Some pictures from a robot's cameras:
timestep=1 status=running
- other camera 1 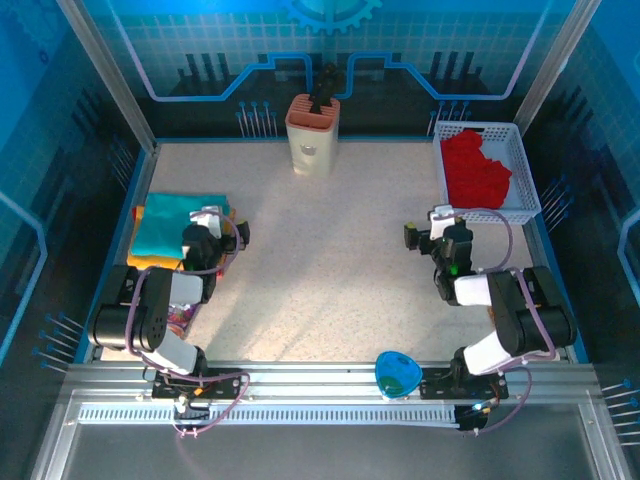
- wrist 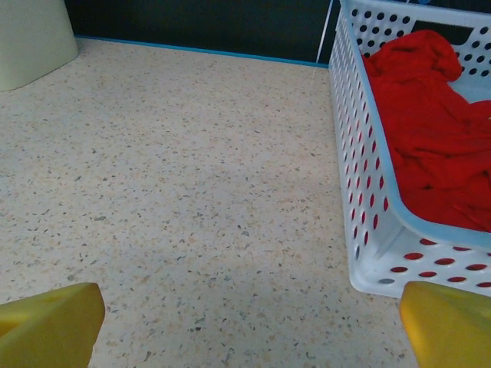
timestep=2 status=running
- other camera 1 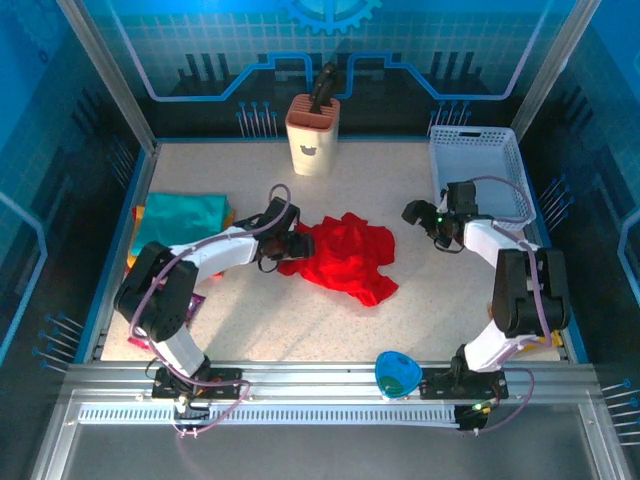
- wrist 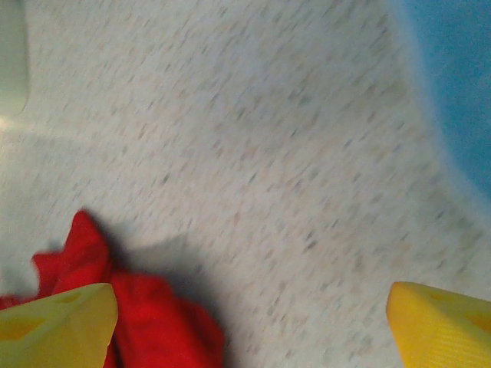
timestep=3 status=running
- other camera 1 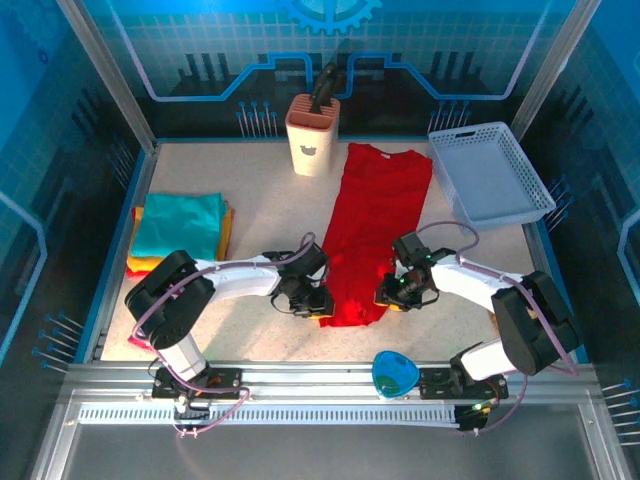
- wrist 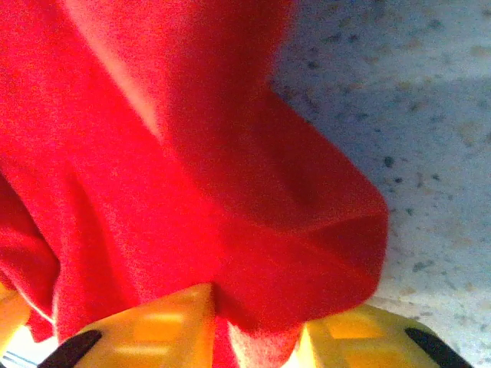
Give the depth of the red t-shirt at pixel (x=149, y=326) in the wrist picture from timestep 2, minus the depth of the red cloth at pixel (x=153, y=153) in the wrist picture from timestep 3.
0.064 m
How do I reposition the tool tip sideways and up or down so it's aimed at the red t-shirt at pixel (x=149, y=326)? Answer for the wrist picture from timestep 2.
left 0.053 m; down 0.064 m
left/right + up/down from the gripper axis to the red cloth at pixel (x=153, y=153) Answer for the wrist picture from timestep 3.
left 0.031 m; up 0.040 m
